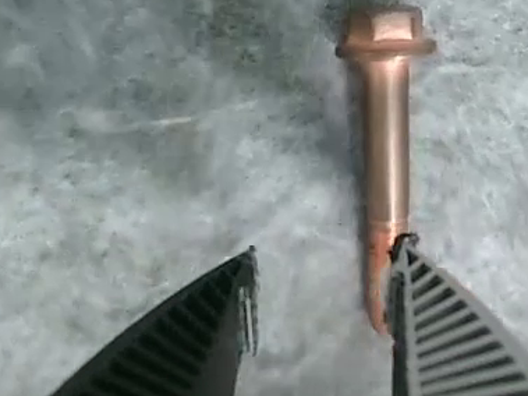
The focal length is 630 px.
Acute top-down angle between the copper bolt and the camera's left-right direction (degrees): 88
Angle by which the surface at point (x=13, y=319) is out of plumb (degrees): 90
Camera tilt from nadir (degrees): 16
